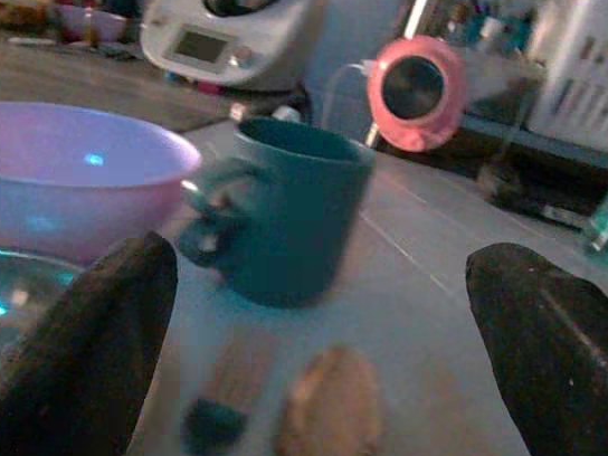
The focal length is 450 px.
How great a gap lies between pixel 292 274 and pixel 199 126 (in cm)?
37.9

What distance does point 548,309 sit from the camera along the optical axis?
73 millimetres

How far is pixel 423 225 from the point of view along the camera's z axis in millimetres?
425

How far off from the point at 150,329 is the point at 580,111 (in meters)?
0.65

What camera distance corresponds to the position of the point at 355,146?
26.9 centimetres

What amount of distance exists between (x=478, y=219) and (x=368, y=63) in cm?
32.4

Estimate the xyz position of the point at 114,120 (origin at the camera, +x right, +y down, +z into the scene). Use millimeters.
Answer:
(-127, -72, 298)

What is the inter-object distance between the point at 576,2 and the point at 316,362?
0.57 m

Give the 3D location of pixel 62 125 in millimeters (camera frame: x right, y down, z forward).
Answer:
(-154, -65, 282)

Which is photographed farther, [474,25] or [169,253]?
[474,25]

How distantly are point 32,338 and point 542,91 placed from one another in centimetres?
65.6

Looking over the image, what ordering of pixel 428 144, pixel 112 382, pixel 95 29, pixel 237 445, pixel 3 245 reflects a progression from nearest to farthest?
pixel 112 382
pixel 237 445
pixel 3 245
pixel 428 144
pixel 95 29

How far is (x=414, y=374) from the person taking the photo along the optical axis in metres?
0.23

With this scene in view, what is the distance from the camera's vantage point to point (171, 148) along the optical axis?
291mm

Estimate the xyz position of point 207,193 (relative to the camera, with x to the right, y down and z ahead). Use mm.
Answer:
(-43, -15, 200)

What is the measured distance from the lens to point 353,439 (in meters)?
0.16

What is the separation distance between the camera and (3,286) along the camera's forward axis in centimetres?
18.4

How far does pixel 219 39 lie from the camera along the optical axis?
0.76 meters

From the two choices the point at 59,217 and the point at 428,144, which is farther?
the point at 428,144

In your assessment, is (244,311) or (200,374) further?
(244,311)

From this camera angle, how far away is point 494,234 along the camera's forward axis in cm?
45.5

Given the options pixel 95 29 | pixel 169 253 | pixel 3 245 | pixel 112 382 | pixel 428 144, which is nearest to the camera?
pixel 112 382

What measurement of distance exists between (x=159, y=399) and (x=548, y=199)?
0.50m
